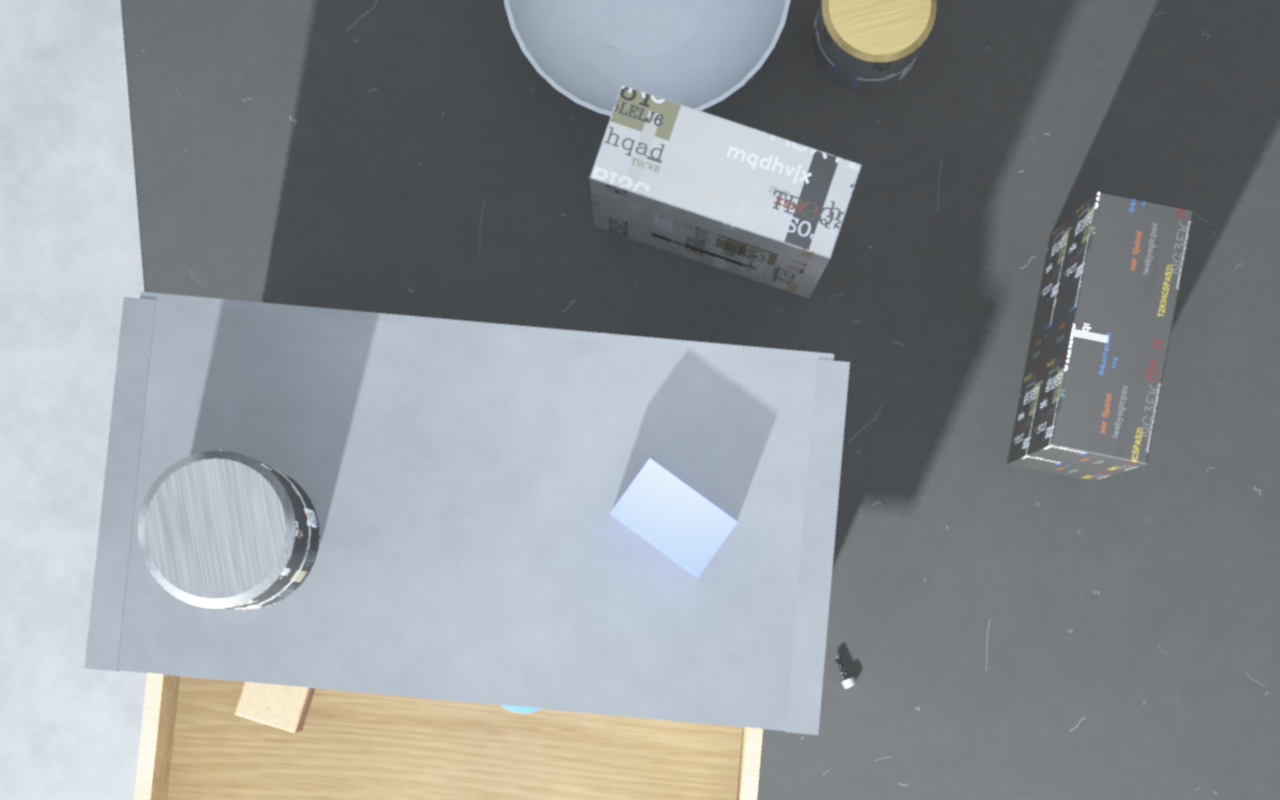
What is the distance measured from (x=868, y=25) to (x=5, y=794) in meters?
1.303

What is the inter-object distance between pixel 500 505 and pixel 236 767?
0.217 m

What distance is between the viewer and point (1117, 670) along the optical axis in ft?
6.114

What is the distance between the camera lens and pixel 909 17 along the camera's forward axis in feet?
5.865

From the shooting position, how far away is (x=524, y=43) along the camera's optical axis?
72.08 inches

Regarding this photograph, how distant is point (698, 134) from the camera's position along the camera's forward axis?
5.526ft

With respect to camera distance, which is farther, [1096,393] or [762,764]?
[762,764]

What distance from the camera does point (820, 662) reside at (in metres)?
1.405

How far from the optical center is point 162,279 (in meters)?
1.884

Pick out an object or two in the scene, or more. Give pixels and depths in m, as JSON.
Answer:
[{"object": "box", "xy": [719, 191], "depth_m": 1.682}]

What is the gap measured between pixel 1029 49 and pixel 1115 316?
0.942ft

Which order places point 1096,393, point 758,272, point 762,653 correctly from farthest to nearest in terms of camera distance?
1. point 758,272
2. point 1096,393
3. point 762,653

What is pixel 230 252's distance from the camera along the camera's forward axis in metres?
1.885

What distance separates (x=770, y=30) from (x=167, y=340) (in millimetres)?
581

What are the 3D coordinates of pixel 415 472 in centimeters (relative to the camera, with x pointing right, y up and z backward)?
(-11.4, -3.7, -141.2)

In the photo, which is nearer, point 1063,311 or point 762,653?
point 762,653

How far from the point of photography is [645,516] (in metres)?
1.390

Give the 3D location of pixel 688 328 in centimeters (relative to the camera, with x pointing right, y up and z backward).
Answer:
(3.3, 4.8, -188.2)
